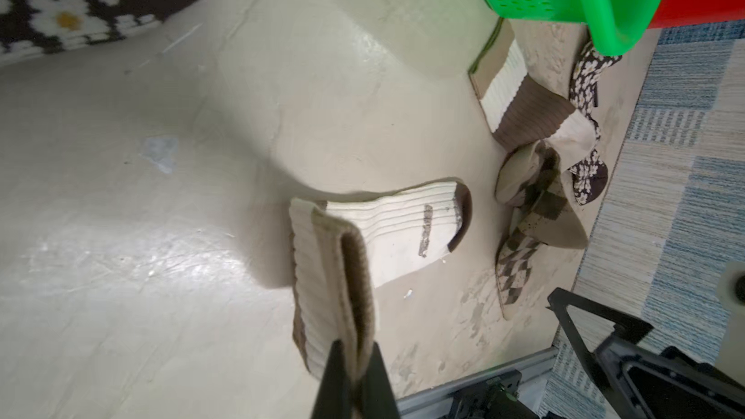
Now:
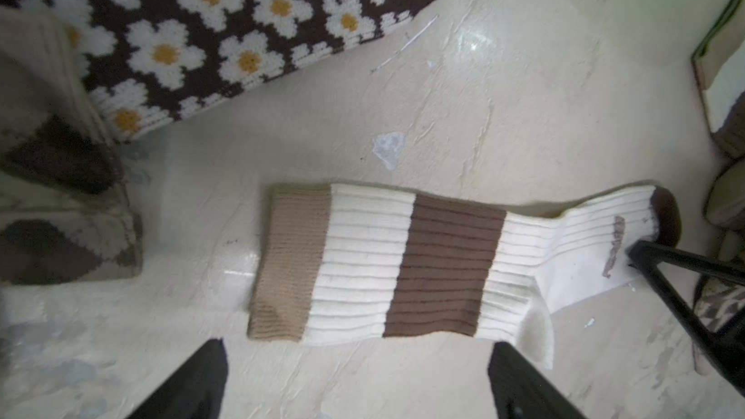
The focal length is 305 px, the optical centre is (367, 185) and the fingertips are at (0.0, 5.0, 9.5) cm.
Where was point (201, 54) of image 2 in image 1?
out of view
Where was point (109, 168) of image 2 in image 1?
out of view
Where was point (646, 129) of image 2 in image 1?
[439, 131]
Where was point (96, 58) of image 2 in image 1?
out of view
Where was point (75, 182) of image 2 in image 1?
out of view
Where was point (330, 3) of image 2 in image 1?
out of view
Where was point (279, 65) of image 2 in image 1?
out of view
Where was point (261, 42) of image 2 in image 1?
out of view
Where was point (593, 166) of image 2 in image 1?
[393, 162]
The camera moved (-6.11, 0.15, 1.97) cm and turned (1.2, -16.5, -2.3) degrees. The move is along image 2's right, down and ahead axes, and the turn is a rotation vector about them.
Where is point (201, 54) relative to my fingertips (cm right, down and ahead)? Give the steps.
In image 1: out of view, so can't triangulate
Depth ≈ 9.6 cm
Right of the camera ≈ -5.2 cm
Down from the camera ≈ -3.9 cm
Offset = (right, down, depth) - fingertips = (-5.2, -3.9, 9.6) - (0.0, 5.0, 9.5) = (-5.2, -8.9, 0.1) cm
Between the fingers? no
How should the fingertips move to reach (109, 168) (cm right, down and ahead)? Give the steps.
In image 1: out of view, so can't triangulate
Depth ≈ 9.5 cm
Right of the camera = (x - centre x) · depth / focal length = (109 - 367) · 9.5 / 305 = -8.0 cm
Down from the camera = (y - centre y) · depth / focal length = (168 - 185) · 9.5 / 305 = -0.5 cm
Offset = (right, down, depth) - fingertips = (-8.0, -0.5, 9.5) - (0.0, 5.0, 9.5) = (-8.0, -5.5, 0.0) cm
Between the fingers? no
